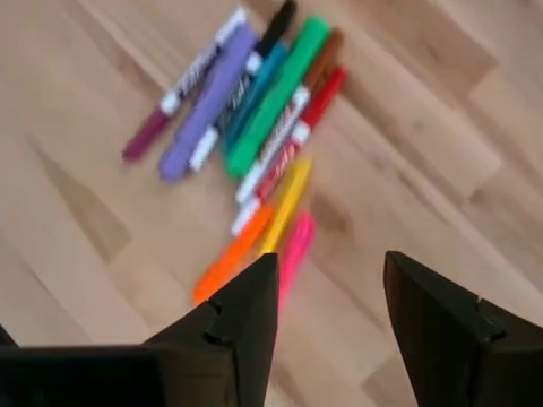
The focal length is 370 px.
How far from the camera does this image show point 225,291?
81 millimetres

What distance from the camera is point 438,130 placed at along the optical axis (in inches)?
9.39

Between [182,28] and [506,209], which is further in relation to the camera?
[182,28]

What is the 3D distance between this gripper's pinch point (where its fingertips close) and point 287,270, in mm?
149

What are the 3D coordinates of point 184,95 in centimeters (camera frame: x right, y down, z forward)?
(-6.2, -7.8, 27.1)

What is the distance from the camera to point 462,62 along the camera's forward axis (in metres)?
0.235

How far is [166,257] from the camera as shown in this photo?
11.06 inches

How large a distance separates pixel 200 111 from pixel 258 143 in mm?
47

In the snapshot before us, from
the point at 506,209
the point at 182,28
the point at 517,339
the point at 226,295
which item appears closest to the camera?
the point at 517,339

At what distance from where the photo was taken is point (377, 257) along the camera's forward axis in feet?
0.812

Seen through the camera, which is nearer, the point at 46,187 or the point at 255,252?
the point at 255,252

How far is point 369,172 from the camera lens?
24.9 cm

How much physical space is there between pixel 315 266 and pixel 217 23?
19.0 centimetres

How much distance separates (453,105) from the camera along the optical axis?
236 millimetres

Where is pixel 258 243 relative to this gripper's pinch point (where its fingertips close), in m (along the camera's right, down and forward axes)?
(-0.028, 0.010, 0.155)

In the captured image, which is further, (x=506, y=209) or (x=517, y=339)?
(x=506, y=209)

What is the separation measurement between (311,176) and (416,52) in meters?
0.111

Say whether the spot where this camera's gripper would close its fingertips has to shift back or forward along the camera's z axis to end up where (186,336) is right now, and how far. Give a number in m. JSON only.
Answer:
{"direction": "back", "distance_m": 0.046}

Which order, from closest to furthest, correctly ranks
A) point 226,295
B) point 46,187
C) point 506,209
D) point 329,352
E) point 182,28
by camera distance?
point 226,295
point 506,209
point 329,352
point 182,28
point 46,187

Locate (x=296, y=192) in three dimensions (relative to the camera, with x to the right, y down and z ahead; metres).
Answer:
(0.018, -0.007, 0.252)

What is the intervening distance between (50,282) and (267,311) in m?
0.279

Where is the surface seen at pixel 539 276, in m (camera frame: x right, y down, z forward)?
(0.175, 0.048, 0.225)

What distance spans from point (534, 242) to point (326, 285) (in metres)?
0.140

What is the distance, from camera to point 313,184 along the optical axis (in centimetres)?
25.7

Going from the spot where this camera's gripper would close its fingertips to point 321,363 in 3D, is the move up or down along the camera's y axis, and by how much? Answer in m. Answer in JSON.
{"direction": "down", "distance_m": 0.094}

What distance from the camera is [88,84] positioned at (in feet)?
0.967

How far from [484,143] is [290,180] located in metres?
0.132
